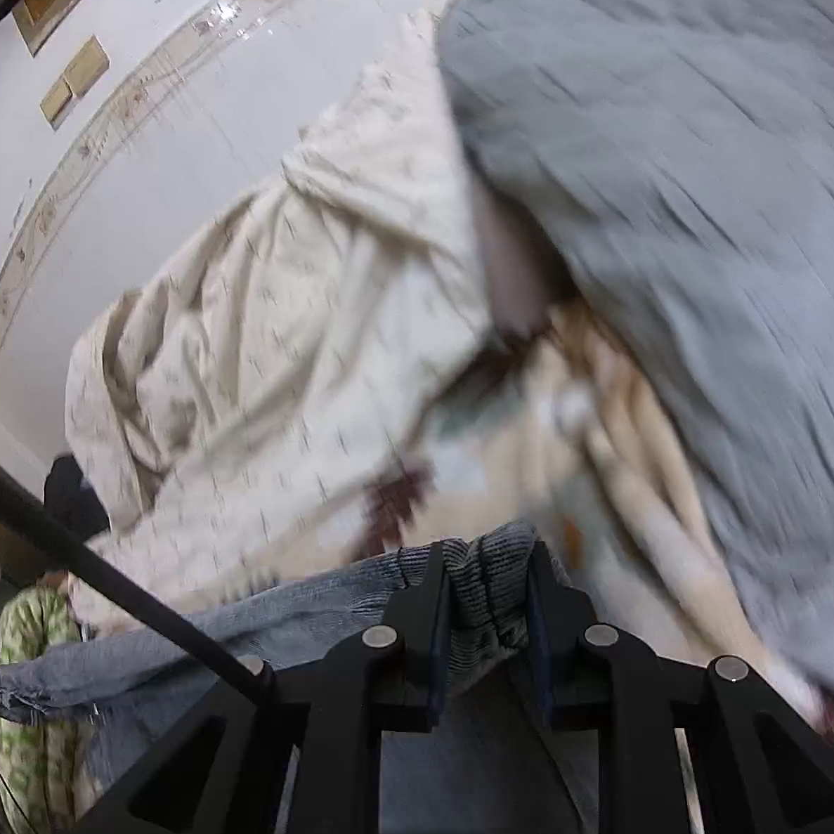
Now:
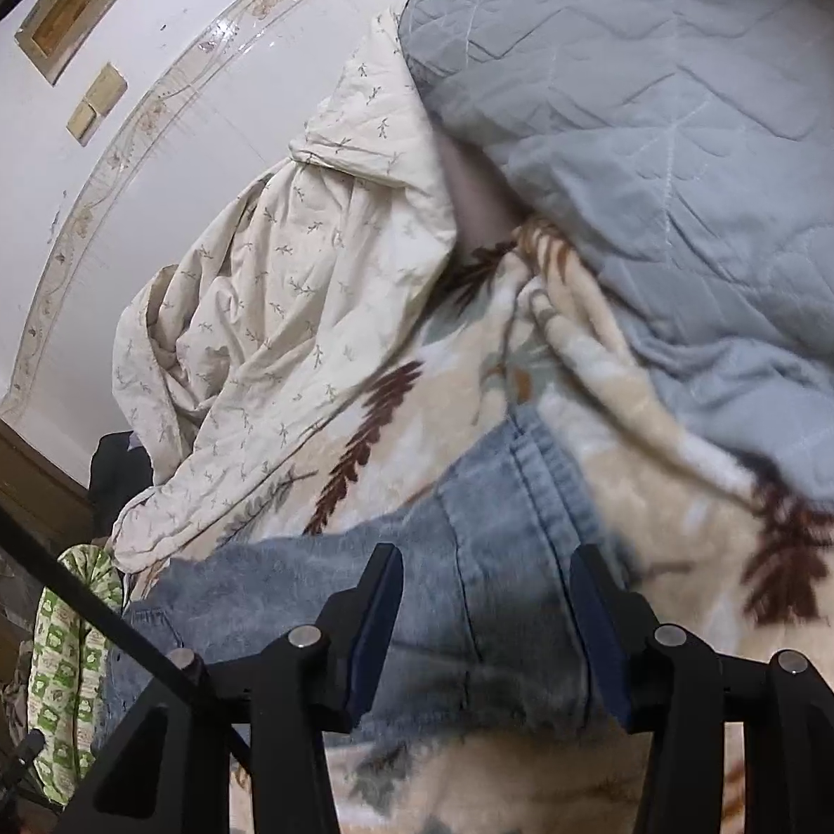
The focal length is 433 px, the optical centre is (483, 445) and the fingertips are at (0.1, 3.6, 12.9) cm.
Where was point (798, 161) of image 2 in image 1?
out of view
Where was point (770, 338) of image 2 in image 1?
out of view
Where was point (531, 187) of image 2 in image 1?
[613, 298]
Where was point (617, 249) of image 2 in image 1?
[729, 426]
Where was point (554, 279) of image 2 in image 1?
[620, 416]
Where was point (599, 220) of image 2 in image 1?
[711, 382]
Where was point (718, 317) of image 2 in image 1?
[824, 533]
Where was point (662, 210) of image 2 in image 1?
[797, 398]
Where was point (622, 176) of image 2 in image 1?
[753, 336]
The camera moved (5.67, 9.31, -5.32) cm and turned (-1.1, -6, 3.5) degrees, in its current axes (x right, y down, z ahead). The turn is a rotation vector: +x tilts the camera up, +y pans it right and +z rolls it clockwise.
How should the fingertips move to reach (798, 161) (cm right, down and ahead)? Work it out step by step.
In image 1: out of view, so can't triangulate
Depth ~ 13.8 cm
Right of the camera ~ 16.0 cm
Down from the camera ~ -14.4 cm
Offset = (right, down, depth) - fingertips = (16.0, -14.4, 13.8) - (0.1, 3.6, 12.9) = (15.9, -18.0, 0.9) cm
Between the fingers? no
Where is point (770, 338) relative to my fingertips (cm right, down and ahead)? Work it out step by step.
In image 1: out of view, so can't triangulate
Depth ~ 17.0 cm
Right of the camera ~ 13.8 cm
Down from the camera ~ -5.1 cm
Offset = (right, down, depth) - fingertips = (13.8, -5.1, 17.0) - (0.1, 3.6, 12.9) = (13.7, -8.7, 4.1) cm
Between the fingers? no
